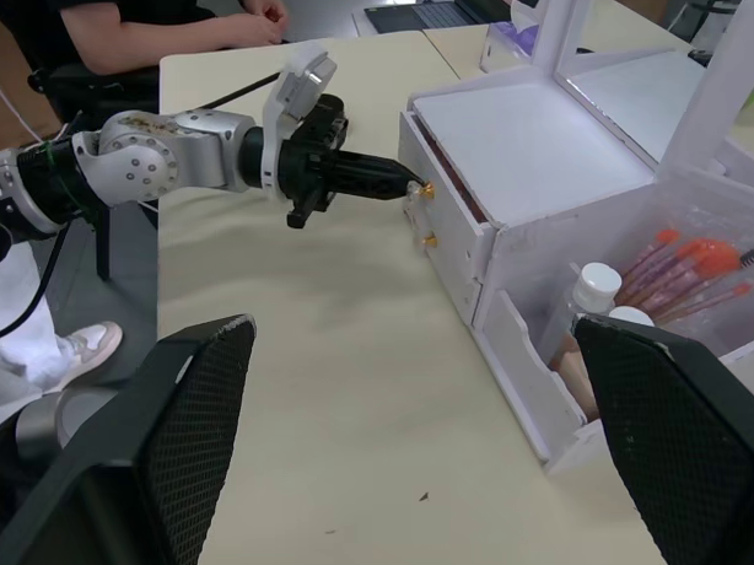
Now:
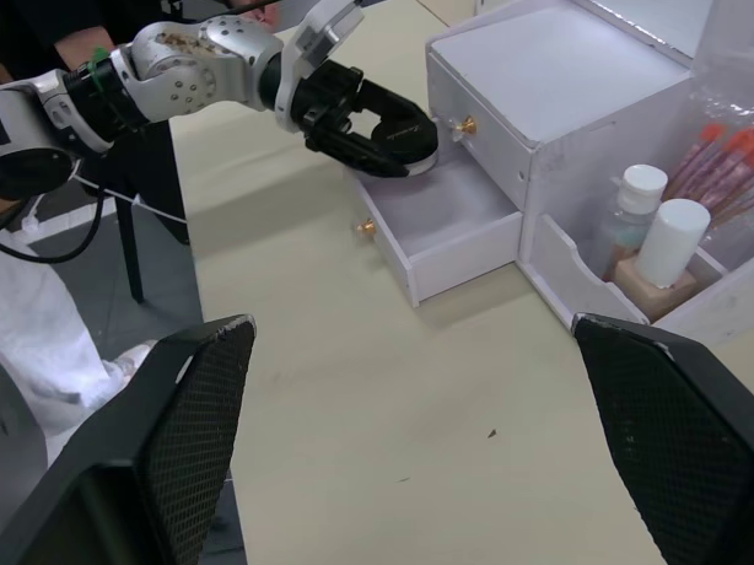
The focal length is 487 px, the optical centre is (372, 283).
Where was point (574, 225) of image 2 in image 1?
[530, 300]
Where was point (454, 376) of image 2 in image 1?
[393, 435]
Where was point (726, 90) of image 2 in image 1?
[684, 200]
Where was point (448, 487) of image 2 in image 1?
[369, 550]
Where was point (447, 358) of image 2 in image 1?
[389, 415]
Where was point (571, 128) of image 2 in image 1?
[535, 217]
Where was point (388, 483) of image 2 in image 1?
[311, 539]
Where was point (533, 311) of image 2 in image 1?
[480, 378]
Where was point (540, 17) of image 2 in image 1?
[527, 90]
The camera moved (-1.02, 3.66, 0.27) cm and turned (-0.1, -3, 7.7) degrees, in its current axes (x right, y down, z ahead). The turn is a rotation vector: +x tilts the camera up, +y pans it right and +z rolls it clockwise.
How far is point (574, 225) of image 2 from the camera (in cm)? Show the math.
Match in image 1: (530, 300)
Lens distortion: small
Without the rotation = (530, 300) rotated by (0.1, 3, -7.7) degrees = (559, 276)
Disparity in y = 276 - 225 = 51 px
Pixels from centre = 276 - 283 = -7 px
Depth = (focal length * move down - pixels from centre * move ahead) / disparity = (487 * 3.66 - (-7) * 0.27) / 51 = (1782.42 - (-1.89)) / 51 = 1784.31 / 51 = 35.0 cm
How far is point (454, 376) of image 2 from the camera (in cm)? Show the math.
Match in image 1: (393, 435)
Lens distortion: small
Without the rotation = (393, 435) rotated by (0.1, 3, -7.7) degrees = (439, 429)
Disparity in y = 429 - 376 = 53 px
Pixels from centre = 429 - 283 = 146 px
Depth = (focal length * move down - pixels from centre * move ahead) / disparity = (487 * 3.66 - 146 * 0.27) / 53 = (1782.42 - 39.42) / 53 = 1743 / 53 = 32.9 cm
